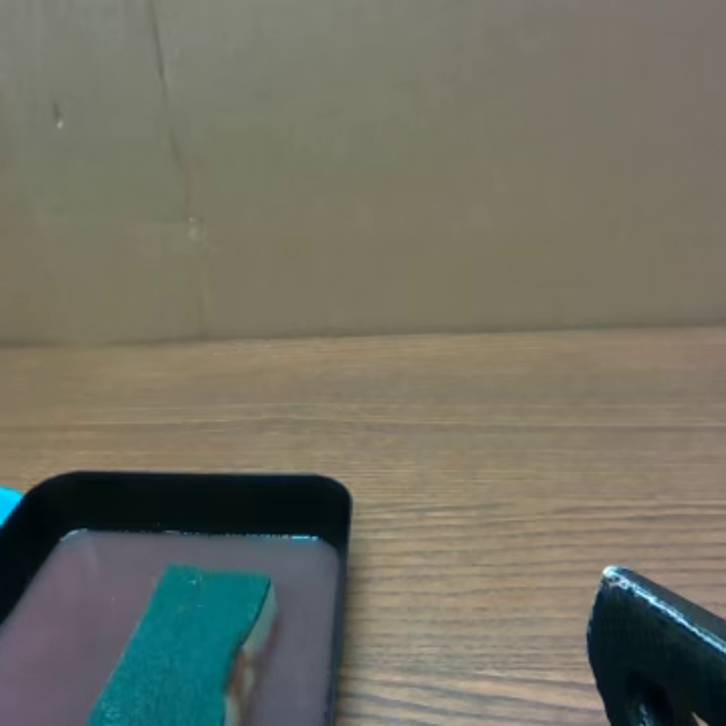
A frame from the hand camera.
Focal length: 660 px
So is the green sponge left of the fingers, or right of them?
left
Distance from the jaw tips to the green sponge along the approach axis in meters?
0.115
